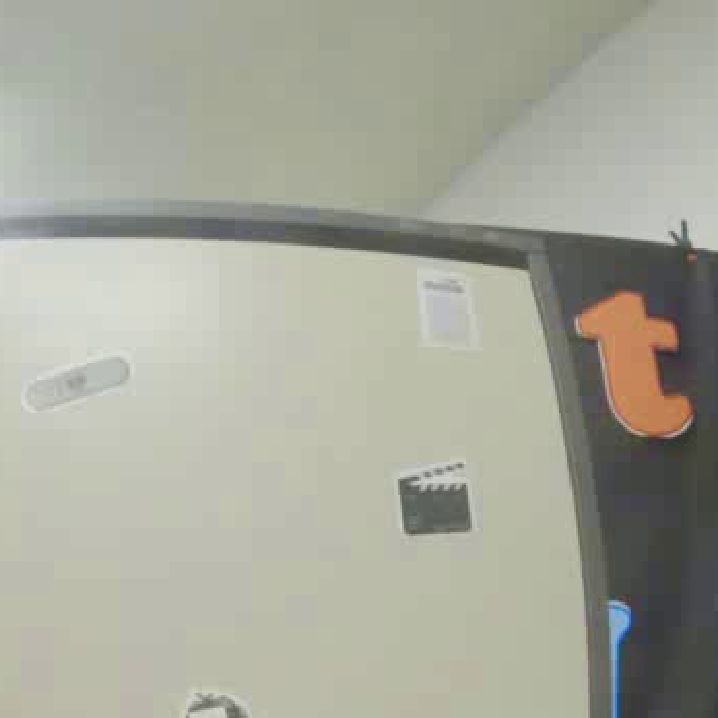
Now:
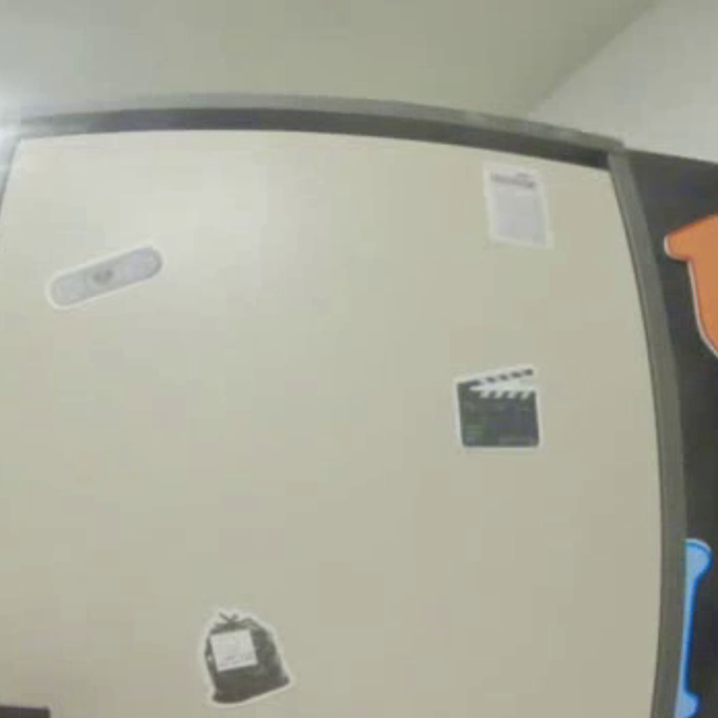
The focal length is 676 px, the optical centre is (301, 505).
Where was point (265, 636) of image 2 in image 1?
[239, 712]
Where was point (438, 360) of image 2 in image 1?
[380, 457]
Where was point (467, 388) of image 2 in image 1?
[407, 483]
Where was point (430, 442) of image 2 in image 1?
[374, 534]
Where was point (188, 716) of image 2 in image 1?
out of view
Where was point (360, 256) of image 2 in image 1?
[307, 363]
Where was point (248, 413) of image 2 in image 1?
[213, 510]
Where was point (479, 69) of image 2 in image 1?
[393, 149]
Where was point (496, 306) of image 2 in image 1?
[429, 405]
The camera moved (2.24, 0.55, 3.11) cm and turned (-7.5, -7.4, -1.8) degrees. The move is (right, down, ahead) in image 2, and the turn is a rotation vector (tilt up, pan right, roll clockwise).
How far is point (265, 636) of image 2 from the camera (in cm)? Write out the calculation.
Same point in image 1: (239, 712)
Lens distortion: too large to triangulate
Depth by eye ≈ 27.6 cm
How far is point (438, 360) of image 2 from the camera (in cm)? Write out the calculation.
Same point in image 1: (380, 457)
Lens distortion: too large to triangulate
Depth by eye ≈ 29.2 cm
